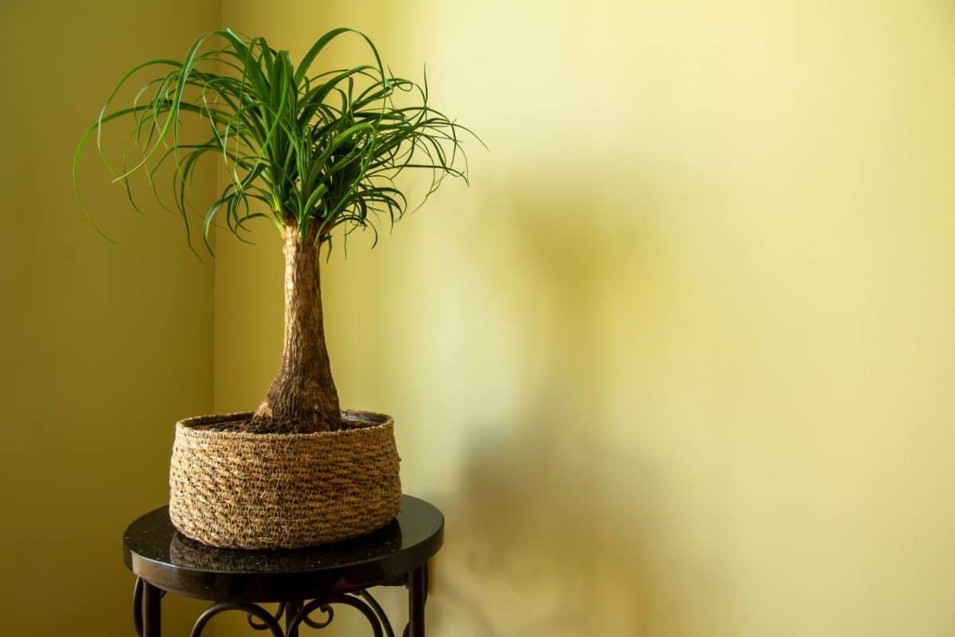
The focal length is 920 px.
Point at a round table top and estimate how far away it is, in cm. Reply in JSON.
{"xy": [283, 564], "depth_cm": 92.8}
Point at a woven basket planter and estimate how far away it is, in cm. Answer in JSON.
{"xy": [282, 482], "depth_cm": 95.6}
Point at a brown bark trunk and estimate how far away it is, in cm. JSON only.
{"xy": [302, 353], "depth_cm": 105.2}
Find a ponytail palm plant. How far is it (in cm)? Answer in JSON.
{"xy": [285, 172], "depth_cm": 101.8}
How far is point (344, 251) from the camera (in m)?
1.389
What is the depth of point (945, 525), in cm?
93.3
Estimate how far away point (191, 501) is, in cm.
98.2
